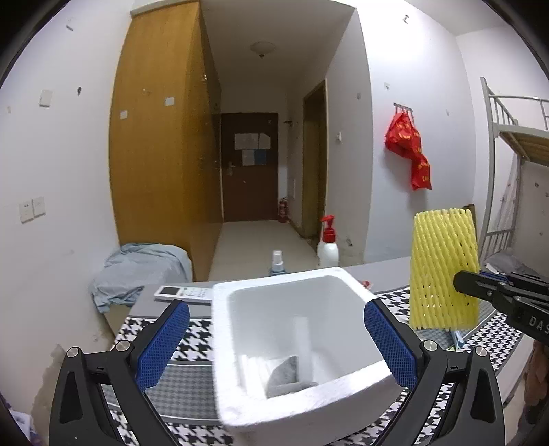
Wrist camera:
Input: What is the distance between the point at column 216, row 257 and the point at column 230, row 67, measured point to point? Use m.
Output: About 2.71 m.
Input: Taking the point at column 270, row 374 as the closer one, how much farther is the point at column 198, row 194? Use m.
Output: About 1.49 m.
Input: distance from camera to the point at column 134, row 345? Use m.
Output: About 0.06 m.
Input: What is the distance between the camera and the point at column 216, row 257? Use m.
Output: About 2.47 m.
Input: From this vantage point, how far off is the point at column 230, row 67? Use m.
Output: About 2.25 m.
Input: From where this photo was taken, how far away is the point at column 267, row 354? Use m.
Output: About 0.27 m.
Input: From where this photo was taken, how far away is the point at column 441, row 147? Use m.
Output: About 1.32 m.
